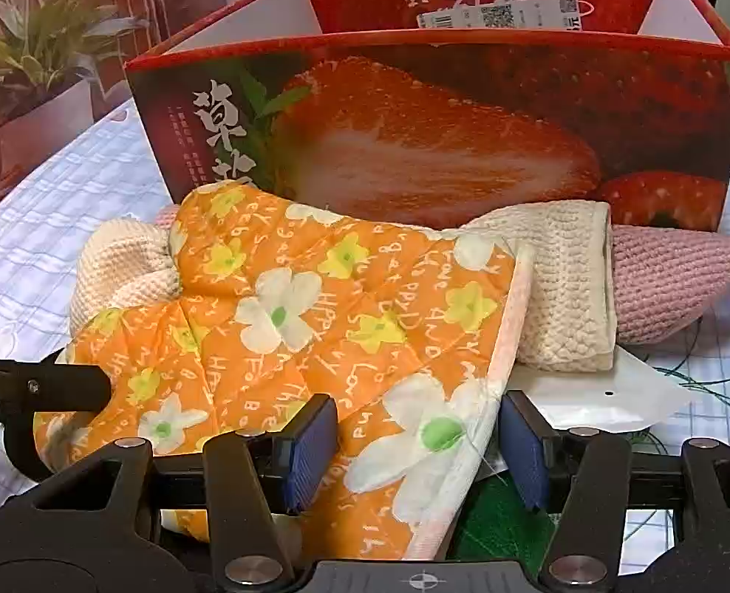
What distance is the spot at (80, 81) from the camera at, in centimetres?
It's roughly 65.4 centimetres from the lens.
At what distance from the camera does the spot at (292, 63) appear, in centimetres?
24.7 centimetres, roughly.
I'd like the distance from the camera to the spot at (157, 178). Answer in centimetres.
Depth: 47.8 centimetres.
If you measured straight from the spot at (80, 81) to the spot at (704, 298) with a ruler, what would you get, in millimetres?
About 769 millimetres apart.
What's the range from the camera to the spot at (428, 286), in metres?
Roughly 0.168 metres from the viewpoint.
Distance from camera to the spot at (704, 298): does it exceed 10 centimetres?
Yes.
